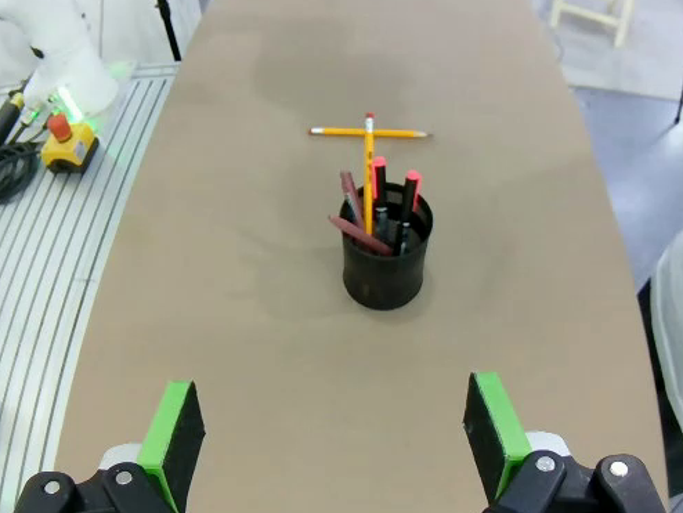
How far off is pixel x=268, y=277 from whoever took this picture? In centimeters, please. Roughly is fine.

It's 52 centimeters away.

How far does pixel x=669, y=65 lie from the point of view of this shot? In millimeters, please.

Close to 2244 millimeters.

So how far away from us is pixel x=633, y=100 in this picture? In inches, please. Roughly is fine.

Looks like 82 inches.

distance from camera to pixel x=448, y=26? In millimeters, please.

I'd estimate 762 millimeters.

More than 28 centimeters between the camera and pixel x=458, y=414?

Yep

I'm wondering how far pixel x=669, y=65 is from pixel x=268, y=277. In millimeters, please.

2798 millimeters

